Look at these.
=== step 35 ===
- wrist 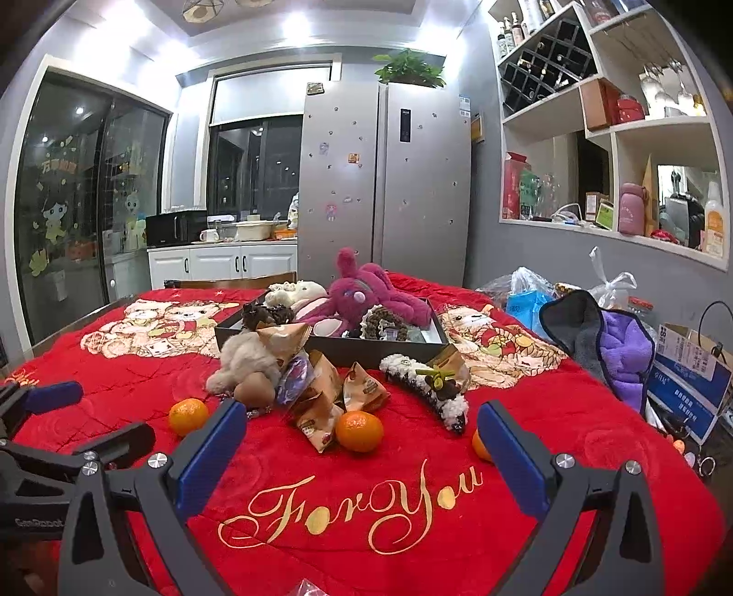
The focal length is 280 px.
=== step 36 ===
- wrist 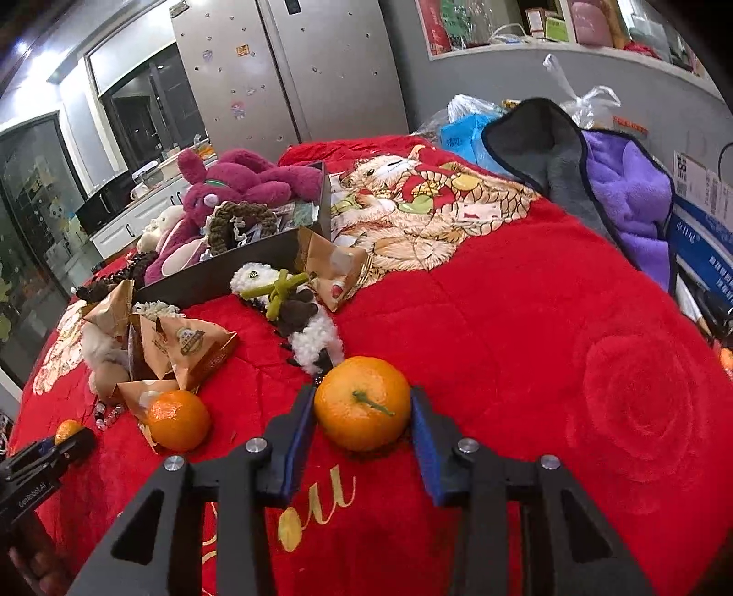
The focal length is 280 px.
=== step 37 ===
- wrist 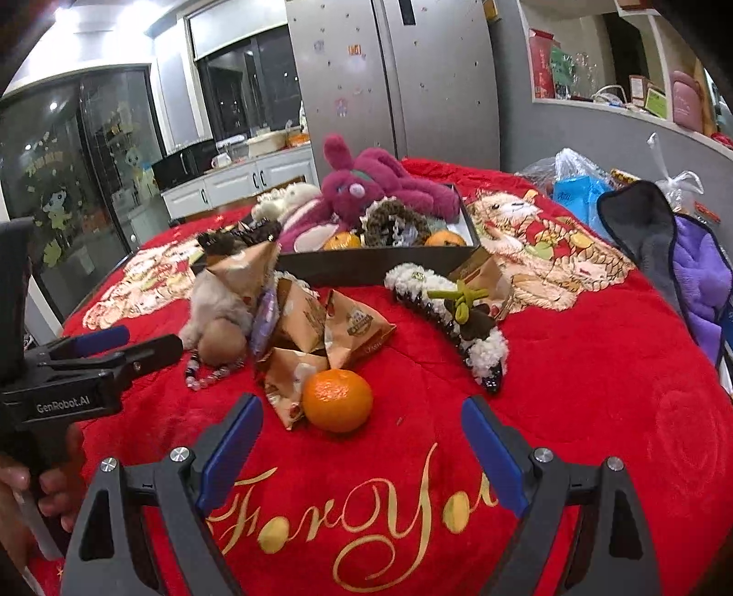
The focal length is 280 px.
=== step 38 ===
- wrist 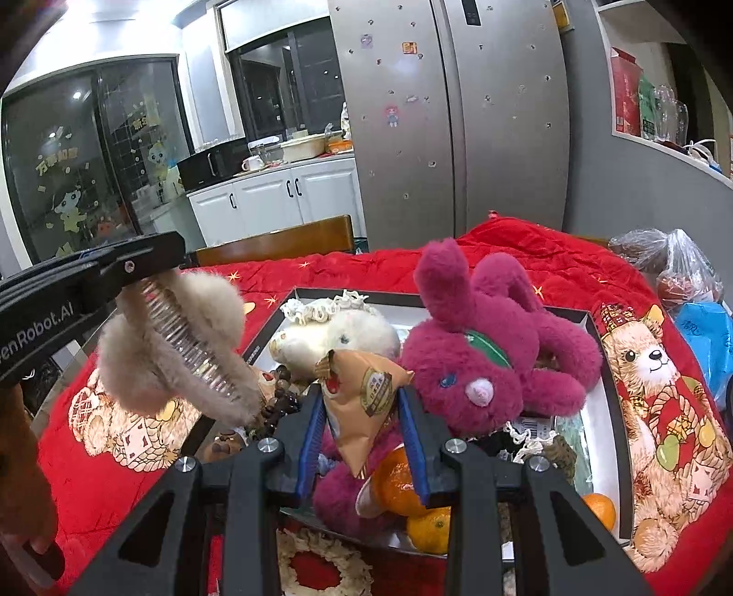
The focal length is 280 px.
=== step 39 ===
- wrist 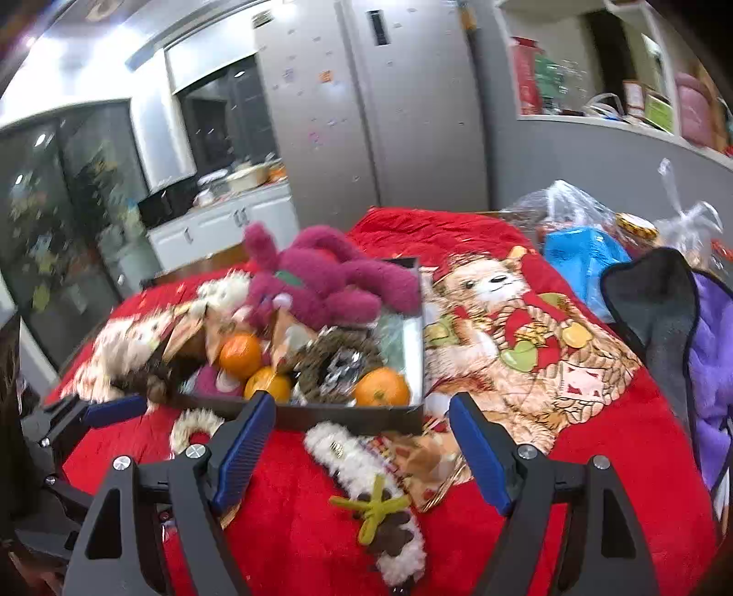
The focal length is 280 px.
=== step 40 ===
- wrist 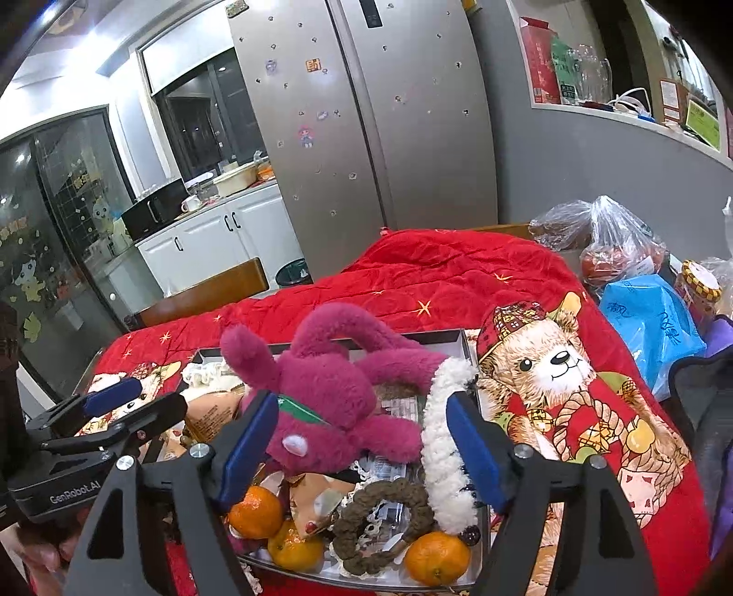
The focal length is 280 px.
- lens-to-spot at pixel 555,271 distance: 0.30 m
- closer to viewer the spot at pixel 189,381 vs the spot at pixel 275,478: The spot at pixel 275,478
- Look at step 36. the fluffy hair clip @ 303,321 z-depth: 0.15 m
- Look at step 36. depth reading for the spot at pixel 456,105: 0.41 m
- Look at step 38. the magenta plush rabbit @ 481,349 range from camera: 0.14 m
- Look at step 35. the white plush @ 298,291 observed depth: 0.44 m
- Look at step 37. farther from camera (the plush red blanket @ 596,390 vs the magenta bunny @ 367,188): The magenta bunny
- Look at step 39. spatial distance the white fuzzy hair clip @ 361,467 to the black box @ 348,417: 0.04 m
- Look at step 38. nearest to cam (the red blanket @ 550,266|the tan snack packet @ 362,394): The tan snack packet
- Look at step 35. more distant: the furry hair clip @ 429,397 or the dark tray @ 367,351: The dark tray
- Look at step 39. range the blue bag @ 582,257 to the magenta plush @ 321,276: 0.30 m
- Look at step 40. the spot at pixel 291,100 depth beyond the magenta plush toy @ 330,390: 0.62 m
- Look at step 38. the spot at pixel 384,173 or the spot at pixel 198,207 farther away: The spot at pixel 198,207
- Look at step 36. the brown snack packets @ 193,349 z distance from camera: 0.16 m
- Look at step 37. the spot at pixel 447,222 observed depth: 0.34 m
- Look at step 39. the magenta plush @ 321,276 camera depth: 0.26 m
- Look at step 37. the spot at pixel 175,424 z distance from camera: 0.16 m
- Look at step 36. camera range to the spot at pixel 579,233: 0.18 m
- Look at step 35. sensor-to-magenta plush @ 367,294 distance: 0.42 m
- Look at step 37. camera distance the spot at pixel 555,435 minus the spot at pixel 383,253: -0.11 m
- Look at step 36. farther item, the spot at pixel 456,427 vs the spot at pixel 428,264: The spot at pixel 428,264
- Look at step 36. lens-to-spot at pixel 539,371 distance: 0.12 m
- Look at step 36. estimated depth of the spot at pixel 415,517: 0.09 m
